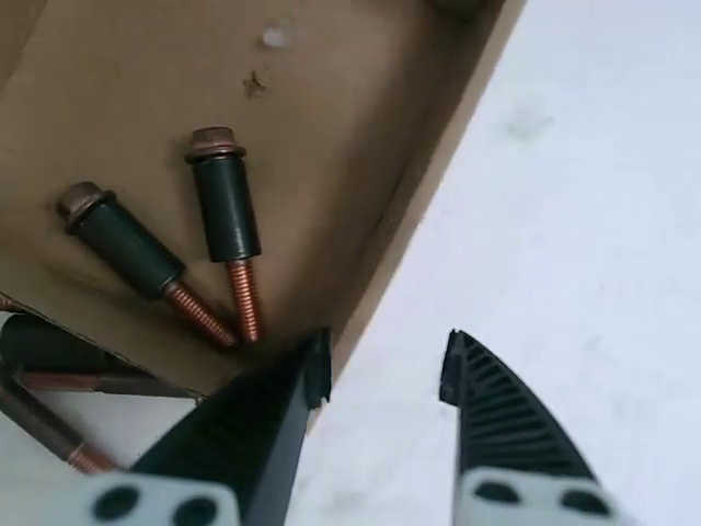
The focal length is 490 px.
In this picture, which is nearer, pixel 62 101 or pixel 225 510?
pixel 225 510

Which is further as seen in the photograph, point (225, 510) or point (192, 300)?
point (192, 300)

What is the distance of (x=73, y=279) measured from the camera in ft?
0.599

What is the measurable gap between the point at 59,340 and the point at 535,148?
0.195 metres

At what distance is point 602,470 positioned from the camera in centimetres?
21.3

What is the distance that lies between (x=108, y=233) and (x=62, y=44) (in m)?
0.075

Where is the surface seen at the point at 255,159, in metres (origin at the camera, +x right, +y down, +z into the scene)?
(-0.041, -0.040, 0.191)

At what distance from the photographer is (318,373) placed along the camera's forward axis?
124 millimetres

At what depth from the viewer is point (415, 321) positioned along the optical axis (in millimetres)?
201

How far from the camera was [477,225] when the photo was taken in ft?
0.665

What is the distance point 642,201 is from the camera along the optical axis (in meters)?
0.210

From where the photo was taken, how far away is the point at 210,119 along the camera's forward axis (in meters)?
0.188

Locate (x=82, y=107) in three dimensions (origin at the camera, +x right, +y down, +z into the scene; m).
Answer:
(-0.103, -0.057, 0.183)

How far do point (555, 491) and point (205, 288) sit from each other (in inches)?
5.80

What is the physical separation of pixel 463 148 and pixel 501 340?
80 millimetres

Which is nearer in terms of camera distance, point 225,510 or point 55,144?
point 225,510

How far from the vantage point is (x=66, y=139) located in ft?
0.601

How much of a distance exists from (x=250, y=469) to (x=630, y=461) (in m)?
0.195

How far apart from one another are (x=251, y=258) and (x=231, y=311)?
2.2 centimetres

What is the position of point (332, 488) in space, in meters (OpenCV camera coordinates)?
(-0.012, 0.091, 0.200)

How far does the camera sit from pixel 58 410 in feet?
0.617
